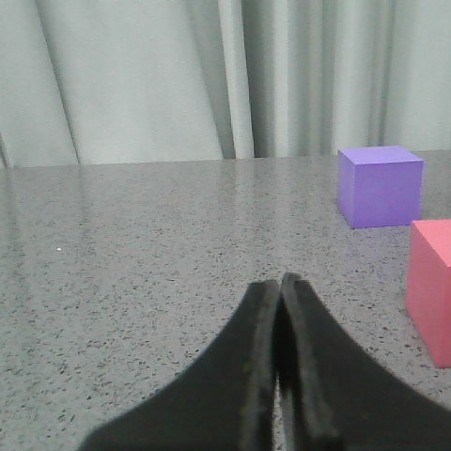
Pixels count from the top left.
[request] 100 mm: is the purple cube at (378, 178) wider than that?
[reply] no
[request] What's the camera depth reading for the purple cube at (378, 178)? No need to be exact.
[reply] 397 mm
